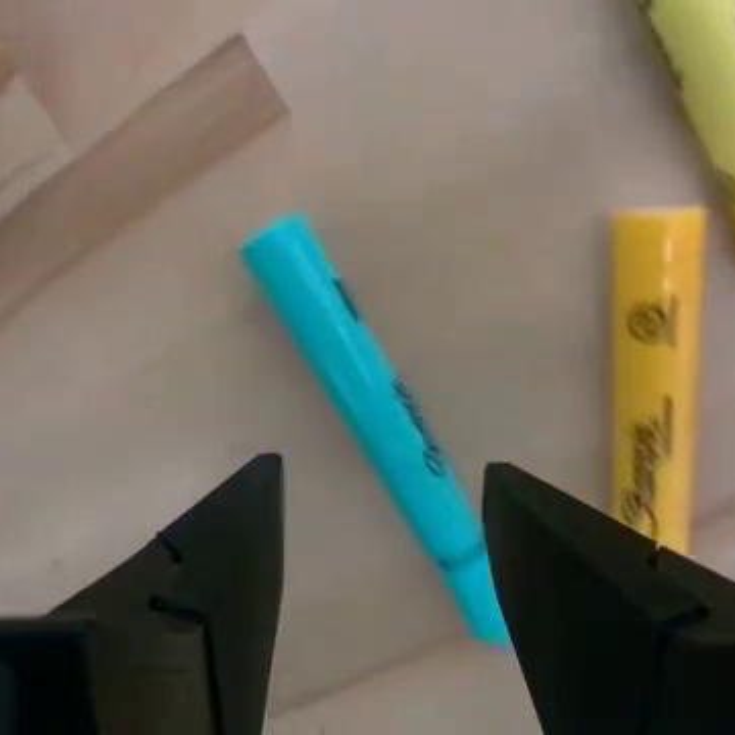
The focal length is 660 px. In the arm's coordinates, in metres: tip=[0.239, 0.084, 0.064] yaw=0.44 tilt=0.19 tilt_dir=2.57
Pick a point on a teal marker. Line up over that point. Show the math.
Teal marker: at (366, 427)
Spot straight below the gripper: (394, 417)
Error right in the image ≈ -0.007 m
Error up in the image ≈ -0.002 m
Image right, in the arm's axes = (cos(yaw), sin(yaw)) = (cos(0.44), sin(0.44)) = (0.905, 0.426)
Image up, in the arm's axes = (-sin(yaw), cos(yaw)) = (-0.426, 0.905)
Move = error right · image right + error up · image up = -0.007 · (0.905, 0.426) + (-0.002) · (-0.426, 0.905) = (-0.005, -0.005) m
Goal = tip + move = (0.239, 0.084) + (-0.005, -0.005) = (0.234, 0.079) m
Length of the move = √((-0.005)² + (-0.005)²) = 0.007 m
Lined up before the move (within 0.02 m)? 0.007 < 0.02, so yes
